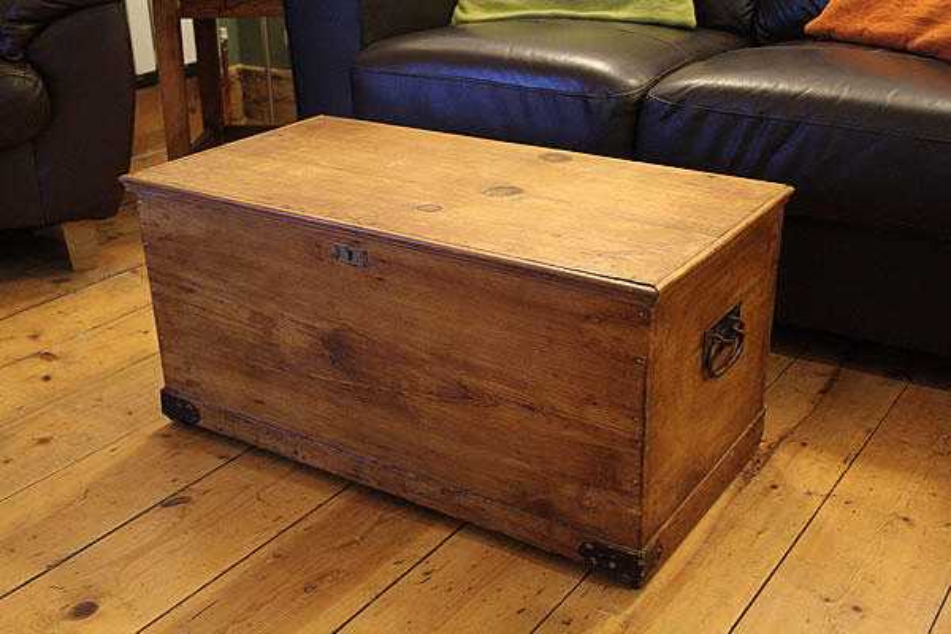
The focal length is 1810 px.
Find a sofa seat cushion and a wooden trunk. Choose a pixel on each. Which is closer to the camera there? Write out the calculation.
Sofa seat cushion: at (527, 80), depth ≈ 312.9 cm
Wooden trunk: at (469, 322), depth ≈ 245.3 cm
Comparison: 245.3 < 312.9
Closer: wooden trunk
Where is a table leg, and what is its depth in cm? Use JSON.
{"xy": [210, 78], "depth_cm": 415.3}
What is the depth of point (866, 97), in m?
2.825
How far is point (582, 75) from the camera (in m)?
3.070
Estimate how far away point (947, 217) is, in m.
2.775
